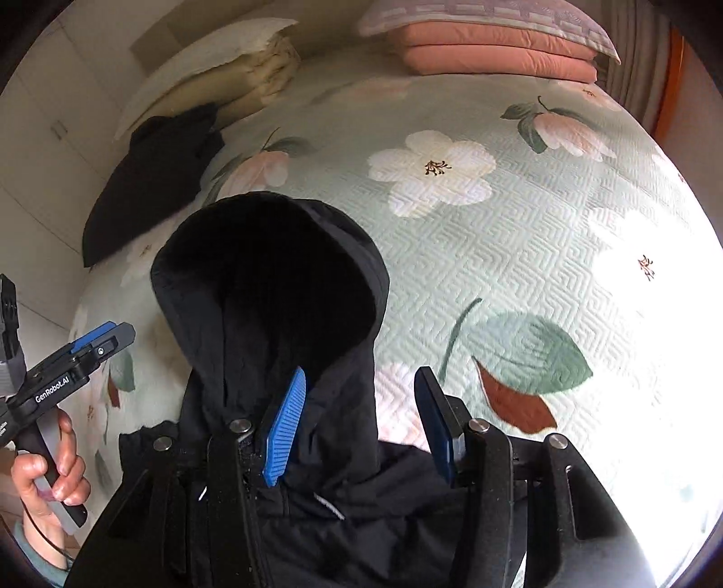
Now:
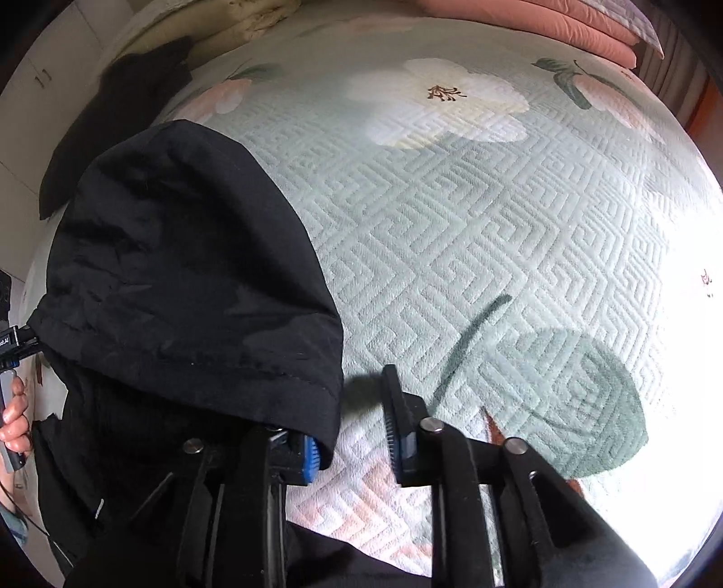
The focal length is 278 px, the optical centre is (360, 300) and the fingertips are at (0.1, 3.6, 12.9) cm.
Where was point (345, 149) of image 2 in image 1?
[379, 221]
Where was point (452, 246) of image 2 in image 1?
[447, 276]
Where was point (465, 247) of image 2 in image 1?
[454, 275]
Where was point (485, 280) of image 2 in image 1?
[467, 292]
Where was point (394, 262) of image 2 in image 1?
[418, 288]
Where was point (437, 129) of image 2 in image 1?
[433, 200]
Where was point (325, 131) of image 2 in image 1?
[363, 207]
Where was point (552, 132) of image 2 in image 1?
[511, 185]
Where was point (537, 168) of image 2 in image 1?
[497, 218]
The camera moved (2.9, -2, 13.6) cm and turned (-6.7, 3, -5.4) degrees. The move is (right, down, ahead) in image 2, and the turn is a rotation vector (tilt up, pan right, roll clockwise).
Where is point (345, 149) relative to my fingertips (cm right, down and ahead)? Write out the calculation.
In image 1: (379, 221)
Lens distortion: too large to triangulate
Depth by eye ≈ 19.7 cm
Right of the camera ≈ -1.1 cm
Down from the camera ≈ -11.9 cm
From the fingertips = (right, down, depth) - fingertips = (-1.1, -11.9, 19.7) - (0.1, 3.6, 12.9) = (-1.2, -15.5, 6.8) cm
Would the fingertips close on that exact spot? no
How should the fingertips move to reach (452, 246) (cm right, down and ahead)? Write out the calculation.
In image 1: (447, 276)
Lens distortion: too large to triangulate
Depth by eye ≈ 15.3 cm
Right of the camera ≈ 5.3 cm
Down from the camera ≈ -3.1 cm
From the fingertips = (right, down, depth) - fingertips = (5.3, -3.1, 15.3) - (0.1, 3.6, 12.9) = (5.2, -6.7, 2.4) cm
Would the fingertips close on that exact spot? no
